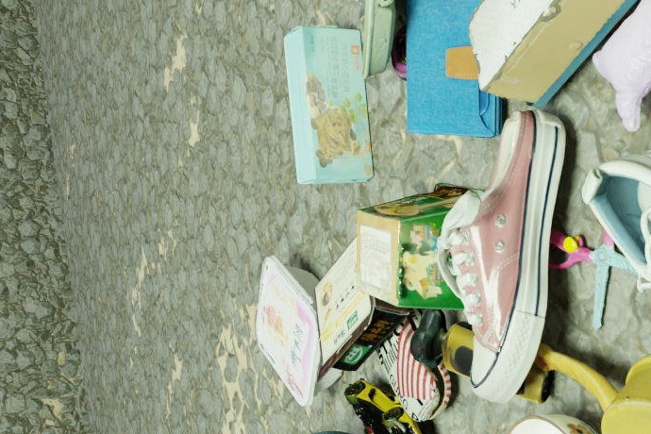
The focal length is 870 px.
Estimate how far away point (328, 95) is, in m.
0.95
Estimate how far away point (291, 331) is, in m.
1.07
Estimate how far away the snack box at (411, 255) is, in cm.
81.0
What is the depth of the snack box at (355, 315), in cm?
89.6
